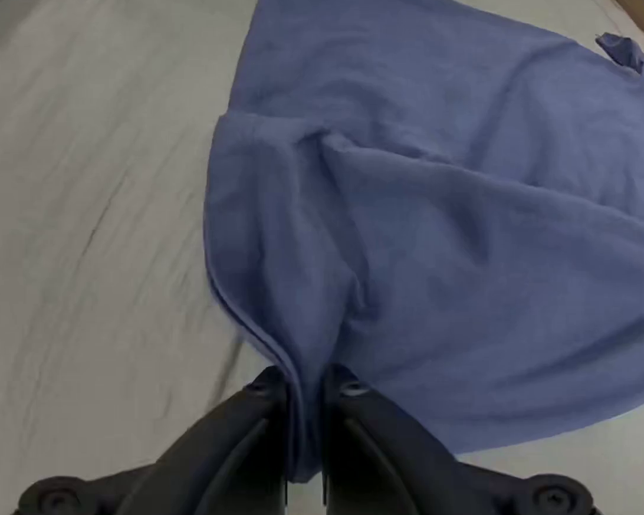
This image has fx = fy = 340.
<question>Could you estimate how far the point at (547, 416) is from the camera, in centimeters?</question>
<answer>12.7 cm</answer>
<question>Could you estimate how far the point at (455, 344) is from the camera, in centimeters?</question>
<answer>13.5 cm</answer>
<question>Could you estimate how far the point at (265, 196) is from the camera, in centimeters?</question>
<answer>14.2 cm</answer>
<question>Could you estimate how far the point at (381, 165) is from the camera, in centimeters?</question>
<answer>15.1 cm</answer>
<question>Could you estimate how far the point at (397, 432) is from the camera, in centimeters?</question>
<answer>7.3 cm</answer>
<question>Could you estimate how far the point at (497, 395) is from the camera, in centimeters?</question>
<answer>13.0 cm</answer>
